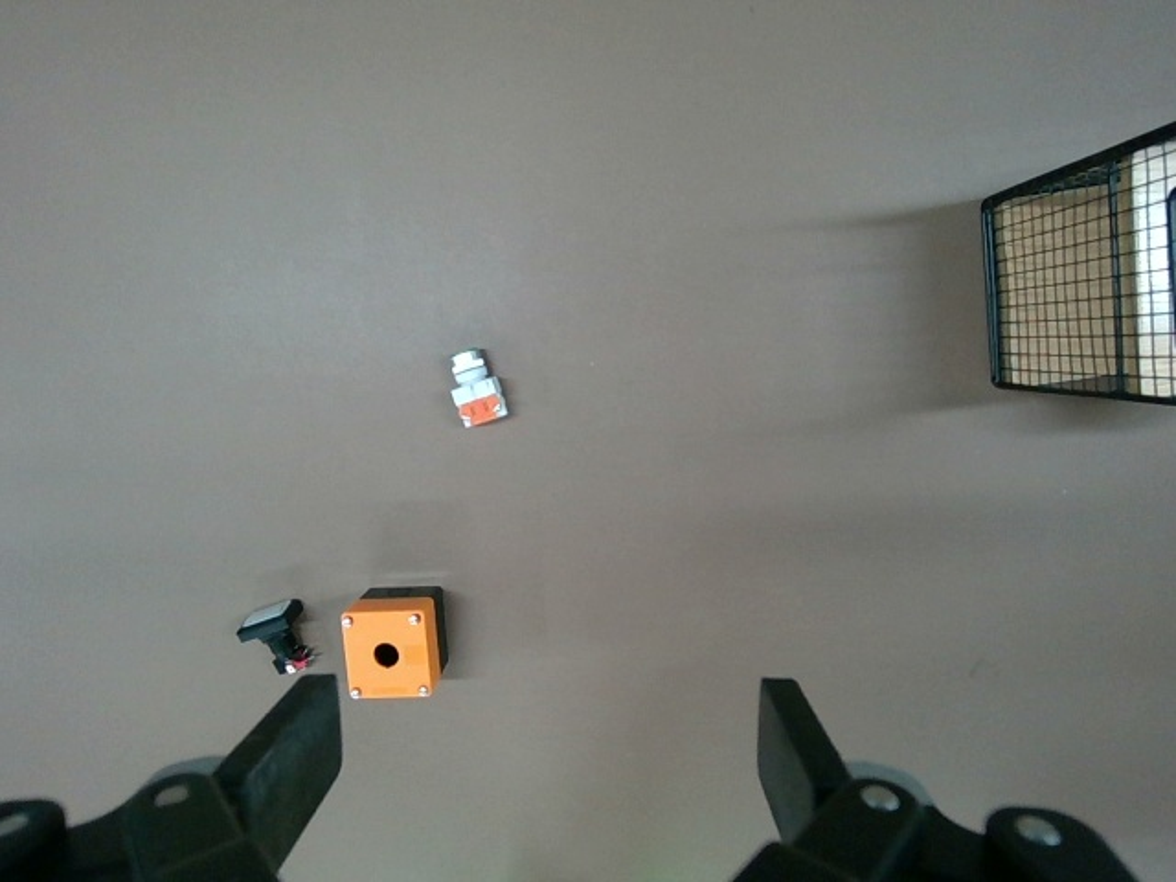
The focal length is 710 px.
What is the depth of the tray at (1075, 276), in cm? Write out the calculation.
Physical size ≈ 15.7 cm
Opposite edges: (1078, 162), (1078, 394)
Apparent size = 394 − 162 = 232 px
Distance from the camera = focal length × physical size / apparent size = 710 × 15.7 / 232 = 48.0 cm
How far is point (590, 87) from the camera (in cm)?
58.4
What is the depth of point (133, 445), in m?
0.642
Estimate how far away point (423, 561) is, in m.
0.649
